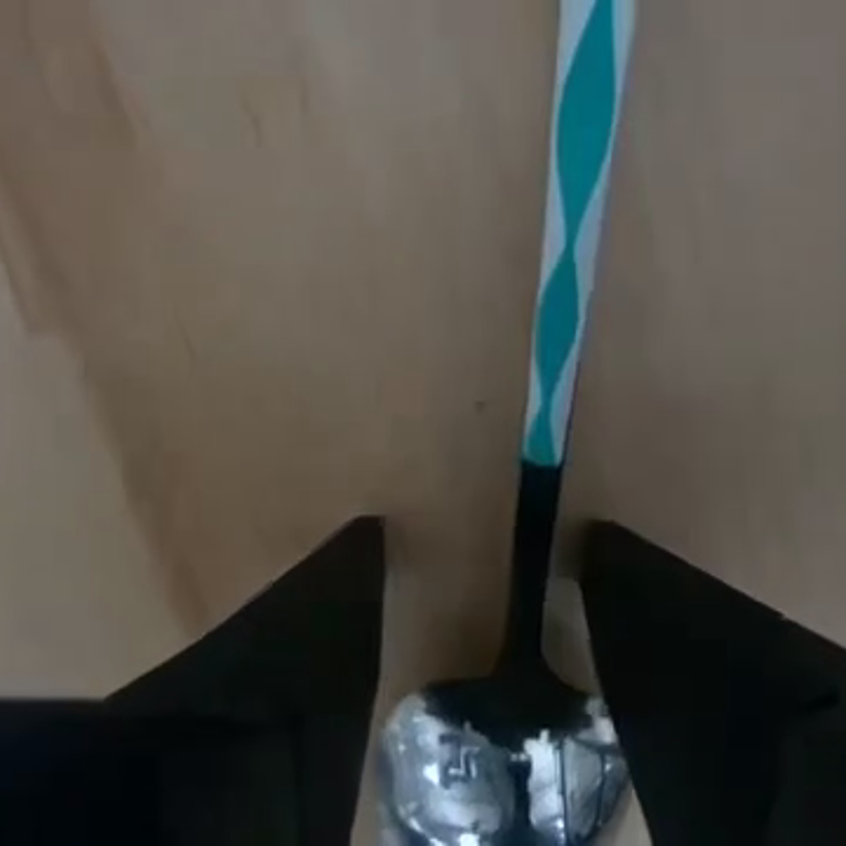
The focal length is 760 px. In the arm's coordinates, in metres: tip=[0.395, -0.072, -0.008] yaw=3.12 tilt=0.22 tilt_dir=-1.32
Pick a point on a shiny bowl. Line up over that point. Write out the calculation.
Shiny bowl: at (494, 764)
Where the gripper would land: (498, 563)
Error right in the image ≈ 0.000 m
Error up in the image ≈ -0.024 m
Image right, in the arm's axes = (cos(yaw), sin(yaw)) = (cos(3.12), sin(3.12)) = (-1.000, 0.022)
Image up, in the arm's axes = (-sin(yaw), cos(yaw)) = (-0.022, -1.000)
Move = error right * image right + error up * image up = 0.000 * (-1.000, 0.022) + (-0.024) * (-0.022, -1.000) = (0.001, 0.024) m
Target = tip + move = (0.395, -0.072) + (0.001, 0.024) = (0.396, -0.048) m
Distance to move = sqrt(0.001^2 + 0.024^2) = 0.024 m
Lined up to begin with (within 0.02 m)? 0.024 >= 0.02, so no
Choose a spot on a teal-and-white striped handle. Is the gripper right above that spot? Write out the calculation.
Teal-and-white striped handle: at (576, 215)
Where the gripper would land: (498, 563)
Error right in the image ≈ 0.009 m
Error up in the image ≈ 0.047 m
Image right, in the arm's axes = (cos(yaw), sin(yaw)) = (cos(3.12), sin(3.12)) = (-1.000, 0.022)
Image up, in the arm's axes = (-sin(yaw), cos(yaw)) = (-0.022, -1.000)
Move = error right * image right + error up * image up = 0.009 * (-1.000, 0.022) + 0.047 * (-0.022, -1.000) = (-0.010, -0.047) m
Target = tip + move = (0.395, -0.072) + (-0.010, -0.047) = (0.385, -0.119) m
Distance to move = sqrt((-0.010)^2 + (-0.047)^2) = 0.048 m
Lined up (within 0.02 m)? 0.048 >= 0.02, so no
